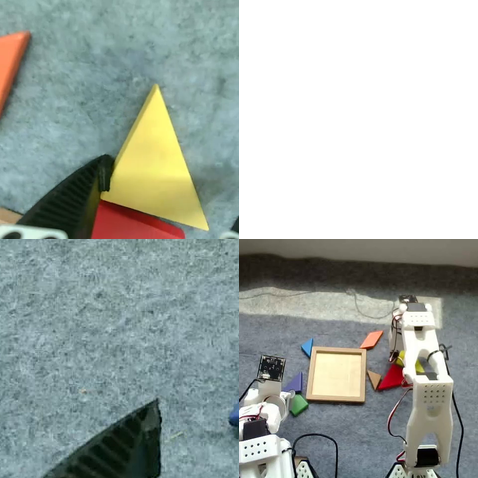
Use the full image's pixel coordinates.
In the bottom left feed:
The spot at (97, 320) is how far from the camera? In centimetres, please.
approx. 17.0 centimetres
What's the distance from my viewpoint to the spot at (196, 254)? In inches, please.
approx. 6.3 inches
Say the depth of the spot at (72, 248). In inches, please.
approx. 7.0 inches
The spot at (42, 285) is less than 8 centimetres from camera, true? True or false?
false
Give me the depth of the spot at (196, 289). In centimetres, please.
approx. 15.8 centimetres
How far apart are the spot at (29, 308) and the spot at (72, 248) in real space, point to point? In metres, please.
approx. 0.027 metres
